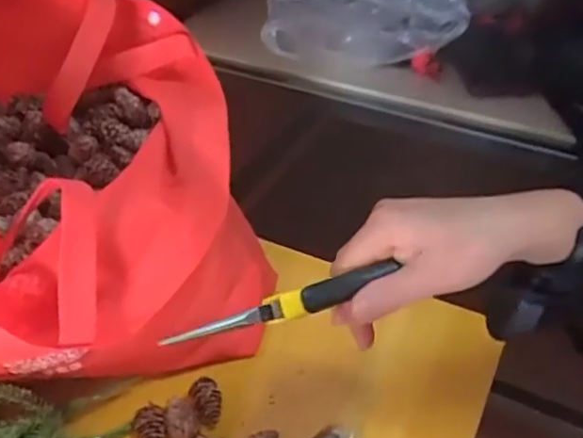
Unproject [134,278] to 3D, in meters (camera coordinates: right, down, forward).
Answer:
(-0.103, 0.039, 0.414)

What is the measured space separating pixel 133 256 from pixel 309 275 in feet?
0.791

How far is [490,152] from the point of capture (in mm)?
707

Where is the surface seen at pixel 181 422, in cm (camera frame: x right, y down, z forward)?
(-7.9, 14.5, 45.1)

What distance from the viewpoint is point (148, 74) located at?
60.8 cm

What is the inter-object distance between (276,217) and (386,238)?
0.759 metres

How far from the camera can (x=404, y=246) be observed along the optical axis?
354mm

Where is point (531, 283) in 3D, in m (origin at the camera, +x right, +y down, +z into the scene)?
(0.149, 0.041, 0.403)

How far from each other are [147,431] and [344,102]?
0.465 m

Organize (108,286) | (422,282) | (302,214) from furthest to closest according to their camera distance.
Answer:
(302,214), (108,286), (422,282)

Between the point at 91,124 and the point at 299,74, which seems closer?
the point at 91,124

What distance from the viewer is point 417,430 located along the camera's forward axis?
1.554 feet

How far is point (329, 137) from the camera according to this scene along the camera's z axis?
2.948ft

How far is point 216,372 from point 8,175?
0.241 m

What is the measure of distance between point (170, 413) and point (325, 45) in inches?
19.52

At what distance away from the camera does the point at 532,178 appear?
0.692m

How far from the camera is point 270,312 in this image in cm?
35.1

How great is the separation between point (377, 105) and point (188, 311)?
38.8cm

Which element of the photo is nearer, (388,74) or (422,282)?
(422,282)

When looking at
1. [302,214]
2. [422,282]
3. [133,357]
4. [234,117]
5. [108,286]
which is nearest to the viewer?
[422,282]

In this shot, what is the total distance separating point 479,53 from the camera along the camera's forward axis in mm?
814

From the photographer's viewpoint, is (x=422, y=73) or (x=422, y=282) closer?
(x=422, y=282)

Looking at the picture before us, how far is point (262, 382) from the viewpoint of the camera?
0.498 m
